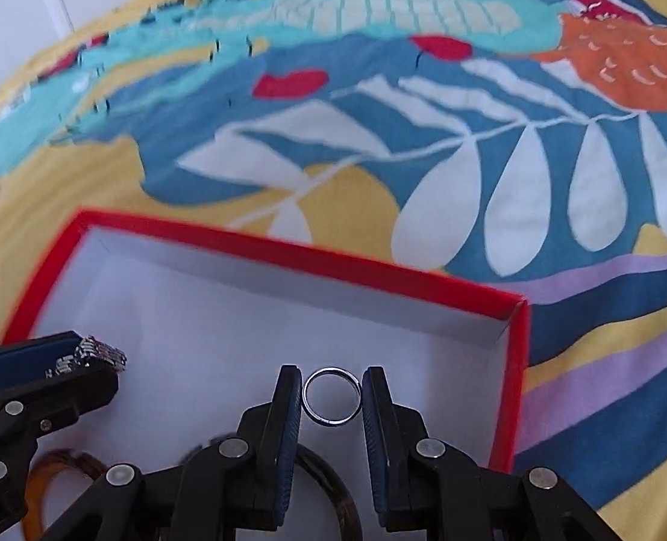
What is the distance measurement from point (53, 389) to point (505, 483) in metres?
0.140

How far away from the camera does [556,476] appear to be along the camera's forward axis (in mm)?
62

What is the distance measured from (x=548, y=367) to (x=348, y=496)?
0.085 m

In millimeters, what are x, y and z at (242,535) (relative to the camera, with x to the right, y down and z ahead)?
(-33, 95, 106)

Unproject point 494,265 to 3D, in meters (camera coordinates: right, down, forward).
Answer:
(0.070, -0.003, 0.152)

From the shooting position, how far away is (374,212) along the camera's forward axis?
16.9 cm

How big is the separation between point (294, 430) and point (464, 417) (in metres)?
0.064

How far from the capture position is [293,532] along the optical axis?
0.105m

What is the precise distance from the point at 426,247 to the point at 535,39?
1.033 ft

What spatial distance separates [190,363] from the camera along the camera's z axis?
0.476 ft

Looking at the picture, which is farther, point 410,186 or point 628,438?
point 410,186

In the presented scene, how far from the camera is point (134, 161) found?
0.747 feet

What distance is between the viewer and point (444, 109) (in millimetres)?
220

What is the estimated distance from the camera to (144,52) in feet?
1.289

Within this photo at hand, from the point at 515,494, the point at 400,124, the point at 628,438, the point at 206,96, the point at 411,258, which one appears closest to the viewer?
the point at 515,494

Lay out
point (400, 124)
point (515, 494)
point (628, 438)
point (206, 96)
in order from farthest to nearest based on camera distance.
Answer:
point (206, 96) → point (400, 124) → point (628, 438) → point (515, 494)

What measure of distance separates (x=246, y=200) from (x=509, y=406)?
156 mm

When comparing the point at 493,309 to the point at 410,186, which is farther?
the point at 410,186

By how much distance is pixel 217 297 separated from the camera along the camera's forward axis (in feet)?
0.523

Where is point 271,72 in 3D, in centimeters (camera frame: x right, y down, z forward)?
(-5.2, -16.9, 28.1)

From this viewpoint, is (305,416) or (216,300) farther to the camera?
(216,300)

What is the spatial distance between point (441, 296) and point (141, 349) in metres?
0.130

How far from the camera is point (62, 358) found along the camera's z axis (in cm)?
12.4
